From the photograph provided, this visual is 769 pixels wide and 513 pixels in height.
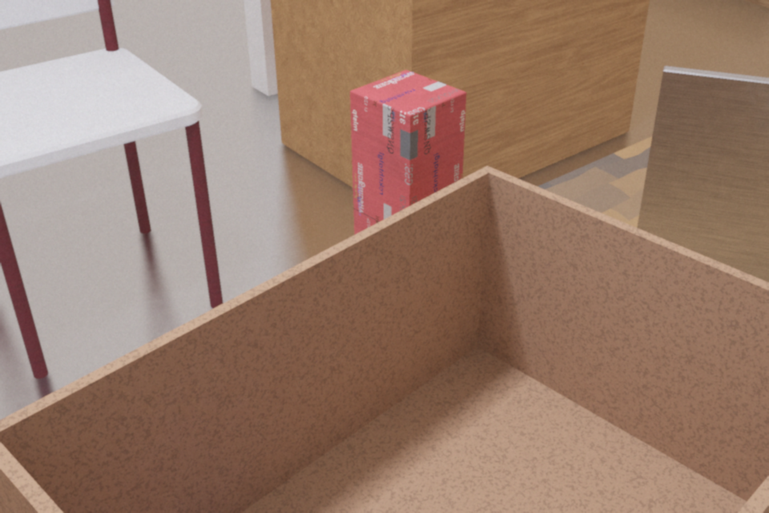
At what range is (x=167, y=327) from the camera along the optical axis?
185.0 centimetres

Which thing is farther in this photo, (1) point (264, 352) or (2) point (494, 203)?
(2) point (494, 203)

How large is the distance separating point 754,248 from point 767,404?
241 millimetres

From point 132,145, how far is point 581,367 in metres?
1.577

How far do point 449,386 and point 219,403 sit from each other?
0.743 ft

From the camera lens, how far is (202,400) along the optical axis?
1.764 ft

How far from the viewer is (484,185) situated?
66.9 centimetres

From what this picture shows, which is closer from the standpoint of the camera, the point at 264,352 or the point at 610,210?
the point at 264,352

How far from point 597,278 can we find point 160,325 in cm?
138.0

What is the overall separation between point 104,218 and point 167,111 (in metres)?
0.675

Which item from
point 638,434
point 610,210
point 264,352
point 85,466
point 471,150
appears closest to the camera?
point 85,466

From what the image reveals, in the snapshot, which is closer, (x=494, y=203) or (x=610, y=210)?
(x=494, y=203)

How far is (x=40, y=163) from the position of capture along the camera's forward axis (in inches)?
59.80

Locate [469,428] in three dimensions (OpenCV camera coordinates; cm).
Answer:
(6.4, 13.1, 67.6)

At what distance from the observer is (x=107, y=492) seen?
511mm

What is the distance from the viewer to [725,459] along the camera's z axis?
2.011 feet

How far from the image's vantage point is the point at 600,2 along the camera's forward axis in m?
2.276

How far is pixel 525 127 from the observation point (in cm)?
230.1

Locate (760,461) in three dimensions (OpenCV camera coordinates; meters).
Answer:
(0.251, 0.136, 0.592)

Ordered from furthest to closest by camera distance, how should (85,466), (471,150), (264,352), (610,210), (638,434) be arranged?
(471,150) > (610,210) > (638,434) > (264,352) > (85,466)

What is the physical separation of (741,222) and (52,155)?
3.840 ft

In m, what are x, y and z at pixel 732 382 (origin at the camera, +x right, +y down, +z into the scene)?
(0.228, 0.083, 0.583)

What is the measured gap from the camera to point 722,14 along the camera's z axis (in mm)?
3513
